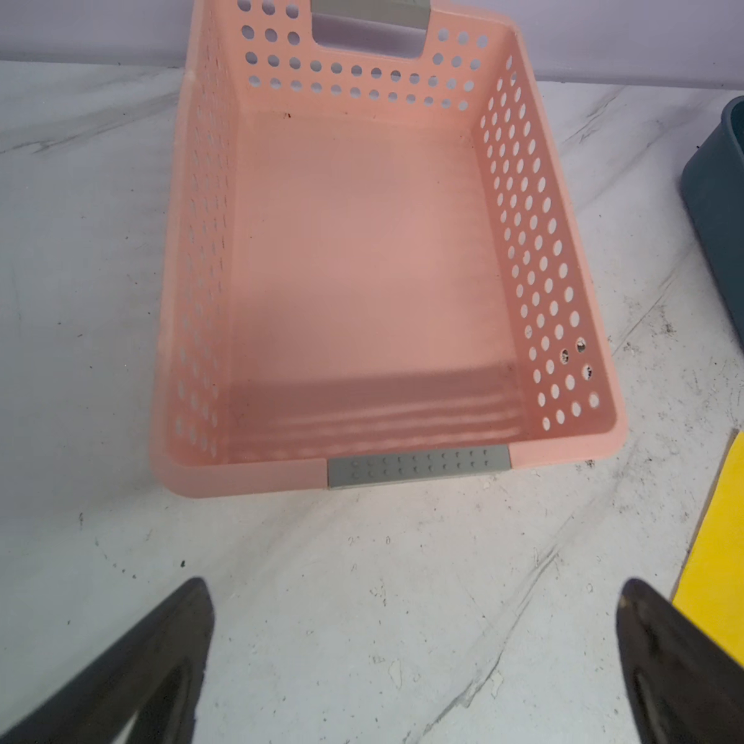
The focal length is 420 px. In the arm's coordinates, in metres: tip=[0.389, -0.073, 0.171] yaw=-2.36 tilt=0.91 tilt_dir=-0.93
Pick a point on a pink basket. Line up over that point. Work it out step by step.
Pink basket: at (382, 332)
Where the gripper would land: (365, 587)
Offset right in the picture: about 0.003 m
Offset up in the picture: about 0.145 m
Picture right, in the arm's axes = (cos(yaw), sin(yaw)) = (cos(-2.36), sin(-2.36)) = (-0.710, -0.704)
Picture up, in the arm's axes = (-sin(yaw), cos(yaw)) = (0.704, -0.710)
Move = offset right * picture right + offset up * picture up = 0.003 * (-0.710, -0.704) + 0.145 * (0.704, -0.710) = (0.100, -0.105) m
Goal = tip + move = (0.389, -0.073) + (0.100, -0.105) = (0.489, -0.178) m
Length of the move = sqrt(0.100^2 + (-0.105)^2) = 0.145 m
Lined up already (within 0.02 m)? 0.145 >= 0.02, so no
